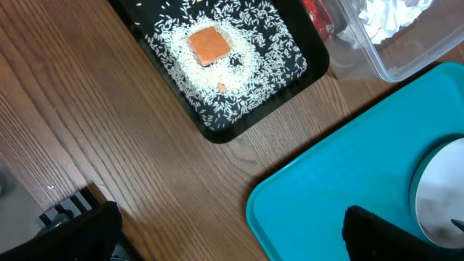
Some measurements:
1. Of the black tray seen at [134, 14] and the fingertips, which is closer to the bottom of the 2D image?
The fingertips.
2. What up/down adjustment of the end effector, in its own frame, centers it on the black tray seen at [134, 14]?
Up: 0.074 m.
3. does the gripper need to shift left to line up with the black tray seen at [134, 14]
Yes
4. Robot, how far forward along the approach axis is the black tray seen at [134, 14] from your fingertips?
0.246 m.
